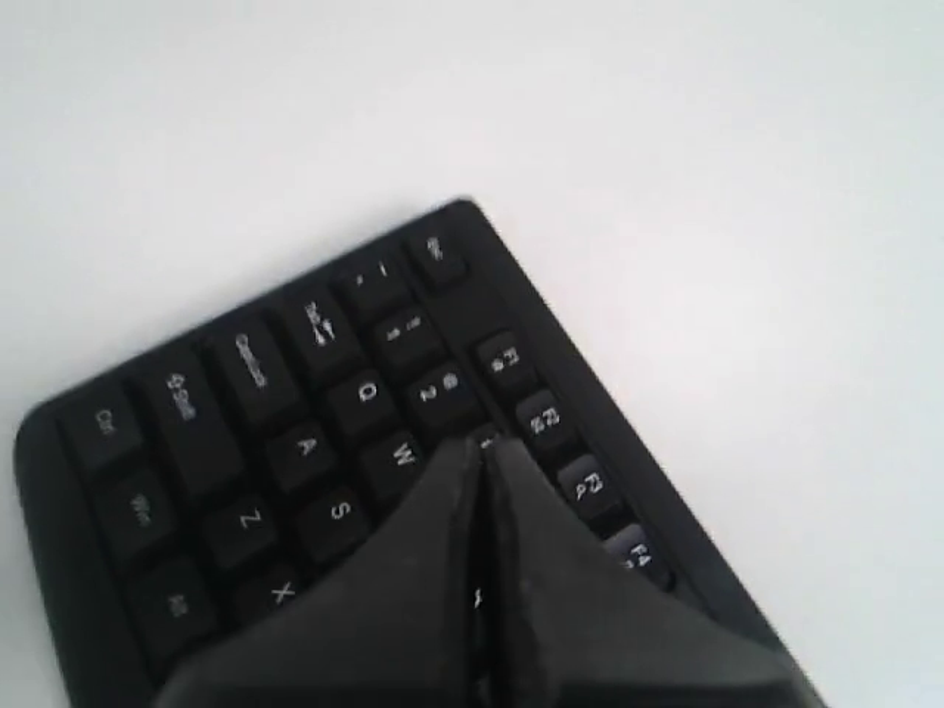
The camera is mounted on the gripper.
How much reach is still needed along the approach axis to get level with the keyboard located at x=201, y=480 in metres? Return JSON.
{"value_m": 0.052}

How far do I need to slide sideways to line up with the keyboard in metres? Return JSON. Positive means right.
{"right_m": -0.066}

